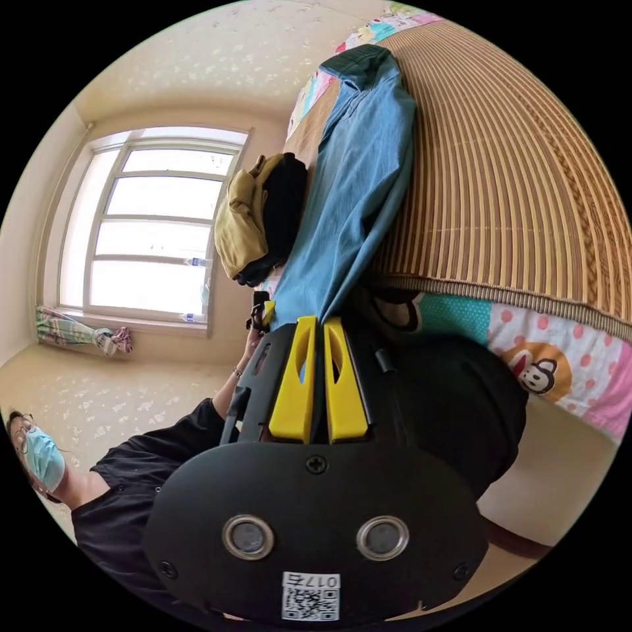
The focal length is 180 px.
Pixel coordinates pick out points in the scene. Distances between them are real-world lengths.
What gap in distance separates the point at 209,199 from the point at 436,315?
196.5cm

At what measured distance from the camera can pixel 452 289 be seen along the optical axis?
0.377 feet

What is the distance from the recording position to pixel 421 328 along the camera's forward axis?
0.16 m

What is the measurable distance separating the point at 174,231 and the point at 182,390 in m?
1.35

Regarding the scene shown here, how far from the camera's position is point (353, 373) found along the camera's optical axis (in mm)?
81

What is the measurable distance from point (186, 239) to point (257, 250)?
1.48 m

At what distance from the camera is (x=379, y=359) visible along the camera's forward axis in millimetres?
84

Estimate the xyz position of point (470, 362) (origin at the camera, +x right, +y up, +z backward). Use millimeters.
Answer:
(117, -29, -108)

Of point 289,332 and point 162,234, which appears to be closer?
point 289,332

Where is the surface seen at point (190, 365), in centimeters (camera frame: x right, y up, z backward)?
(-108.1, -36.4, -135.2)

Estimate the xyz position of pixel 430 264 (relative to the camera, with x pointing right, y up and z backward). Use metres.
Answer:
(0.097, 0.050, -0.134)

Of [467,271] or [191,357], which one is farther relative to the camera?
[191,357]

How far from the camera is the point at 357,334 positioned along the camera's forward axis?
102mm

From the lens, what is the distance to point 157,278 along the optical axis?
1.26 metres

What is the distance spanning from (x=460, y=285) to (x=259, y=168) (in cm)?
51.8

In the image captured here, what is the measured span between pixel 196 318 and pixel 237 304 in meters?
0.40

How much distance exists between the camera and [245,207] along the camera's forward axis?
0.35m

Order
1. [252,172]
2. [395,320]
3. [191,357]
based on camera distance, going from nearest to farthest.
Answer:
[395,320]
[252,172]
[191,357]

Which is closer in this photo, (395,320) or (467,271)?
(467,271)

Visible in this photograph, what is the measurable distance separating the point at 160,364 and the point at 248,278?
1.24 m

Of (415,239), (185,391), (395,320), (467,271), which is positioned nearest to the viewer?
(467,271)

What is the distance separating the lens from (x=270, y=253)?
1.405 feet

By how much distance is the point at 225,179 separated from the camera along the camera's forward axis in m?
1.29
